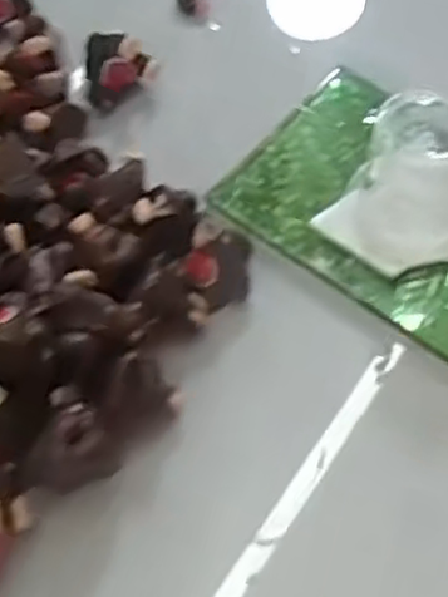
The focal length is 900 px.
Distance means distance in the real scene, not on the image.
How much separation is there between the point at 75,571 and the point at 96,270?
0.238 feet

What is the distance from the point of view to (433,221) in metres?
0.26

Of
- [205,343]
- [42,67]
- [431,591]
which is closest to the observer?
[431,591]

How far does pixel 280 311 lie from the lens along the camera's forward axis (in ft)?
0.83

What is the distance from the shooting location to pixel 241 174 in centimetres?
27.0

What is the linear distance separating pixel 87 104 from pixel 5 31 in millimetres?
46

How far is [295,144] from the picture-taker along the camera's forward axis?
27.6 cm

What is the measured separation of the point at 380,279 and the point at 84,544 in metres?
0.10

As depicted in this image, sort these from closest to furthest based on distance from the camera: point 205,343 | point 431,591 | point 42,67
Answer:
1. point 431,591
2. point 205,343
3. point 42,67

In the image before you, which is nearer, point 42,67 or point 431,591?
point 431,591

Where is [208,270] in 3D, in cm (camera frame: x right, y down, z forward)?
(-0.4, -0.8, 24.8)

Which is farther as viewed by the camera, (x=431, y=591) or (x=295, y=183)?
(x=295, y=183)

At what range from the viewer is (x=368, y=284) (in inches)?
9.83

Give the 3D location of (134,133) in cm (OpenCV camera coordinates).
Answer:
(-2.9, -5.4, 29.0)

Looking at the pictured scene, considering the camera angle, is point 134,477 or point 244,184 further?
point 244,184

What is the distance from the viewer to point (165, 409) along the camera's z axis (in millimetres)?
235

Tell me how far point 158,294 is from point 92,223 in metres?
0.03

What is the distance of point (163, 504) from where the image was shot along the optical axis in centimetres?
23.0

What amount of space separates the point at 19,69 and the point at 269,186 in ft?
0.30

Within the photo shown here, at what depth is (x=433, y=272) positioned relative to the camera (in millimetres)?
249

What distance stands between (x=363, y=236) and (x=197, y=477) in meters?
0.08

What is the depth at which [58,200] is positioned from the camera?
0.852 ft

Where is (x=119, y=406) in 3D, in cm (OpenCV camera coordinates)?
(-2.6, 2.6, 23.1)
